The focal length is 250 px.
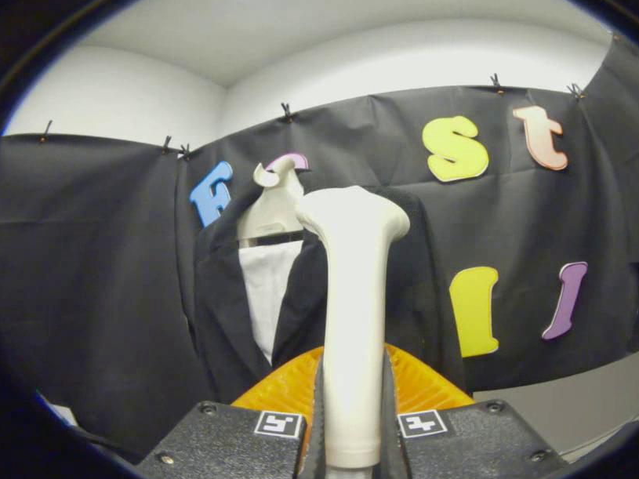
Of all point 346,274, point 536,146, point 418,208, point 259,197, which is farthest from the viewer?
point 536,146

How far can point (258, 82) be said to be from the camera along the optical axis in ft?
4.422

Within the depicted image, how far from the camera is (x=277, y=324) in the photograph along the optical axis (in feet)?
0.972

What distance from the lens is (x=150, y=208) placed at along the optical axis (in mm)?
859

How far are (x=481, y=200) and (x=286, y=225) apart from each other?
0.558m

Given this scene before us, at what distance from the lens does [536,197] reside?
51.2 cm

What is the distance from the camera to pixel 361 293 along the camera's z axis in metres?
0.124

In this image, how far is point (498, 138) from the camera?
0.573 meters

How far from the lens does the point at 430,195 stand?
647 millimetres

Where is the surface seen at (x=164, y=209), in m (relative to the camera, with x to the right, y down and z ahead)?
(-0.669, -0.146, 0.919)

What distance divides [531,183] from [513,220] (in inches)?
6.03

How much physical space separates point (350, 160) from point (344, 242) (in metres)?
0.685

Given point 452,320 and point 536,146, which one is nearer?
point 452,320

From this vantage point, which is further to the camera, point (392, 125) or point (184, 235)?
point (184, 235)

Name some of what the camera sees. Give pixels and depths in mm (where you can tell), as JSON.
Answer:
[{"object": "garment steamer", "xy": [353, 306], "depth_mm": 120}, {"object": "dark jacket", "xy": [224, 306], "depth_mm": 327}, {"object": "white hanger", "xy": [274, 203]}]

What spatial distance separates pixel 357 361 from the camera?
101 millimetres

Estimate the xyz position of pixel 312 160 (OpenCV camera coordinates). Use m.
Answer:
(-0.030, -0.306, 0.818)

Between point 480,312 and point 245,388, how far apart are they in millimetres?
615
